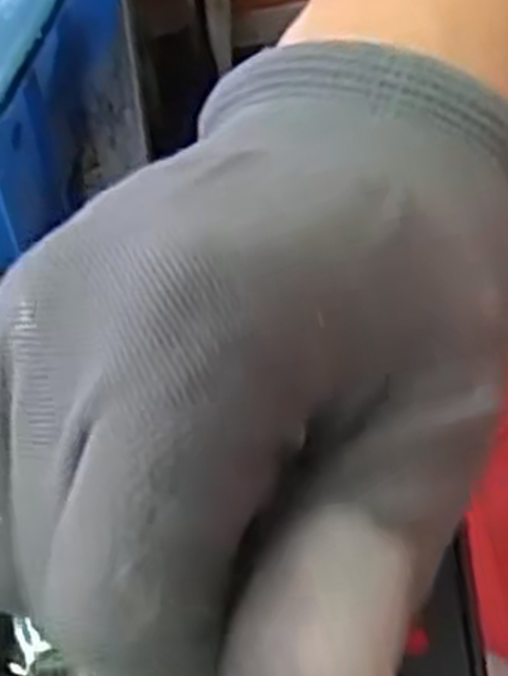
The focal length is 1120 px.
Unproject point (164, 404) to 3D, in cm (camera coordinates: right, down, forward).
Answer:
(-1.1, 0.8, 13.5)

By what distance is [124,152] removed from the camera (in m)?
0.325

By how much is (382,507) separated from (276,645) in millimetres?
25

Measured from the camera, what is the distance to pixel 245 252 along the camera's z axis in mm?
149

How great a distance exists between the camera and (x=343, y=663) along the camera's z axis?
13.2 cm

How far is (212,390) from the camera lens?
13.5cm

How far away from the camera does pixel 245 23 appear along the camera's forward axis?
4.088 feet

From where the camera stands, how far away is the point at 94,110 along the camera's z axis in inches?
13.18

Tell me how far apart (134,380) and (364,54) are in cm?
7.9

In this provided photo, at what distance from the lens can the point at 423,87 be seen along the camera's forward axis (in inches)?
7.22

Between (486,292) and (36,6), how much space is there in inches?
4.60

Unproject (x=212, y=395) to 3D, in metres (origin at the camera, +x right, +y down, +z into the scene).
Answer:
(-0.005, 0.007, 0.135)

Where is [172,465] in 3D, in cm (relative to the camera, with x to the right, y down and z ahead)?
(-1.0, 1.5, 13.3)

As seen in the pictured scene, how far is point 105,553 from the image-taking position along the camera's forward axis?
13.2 cm

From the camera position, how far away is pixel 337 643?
13.3cm
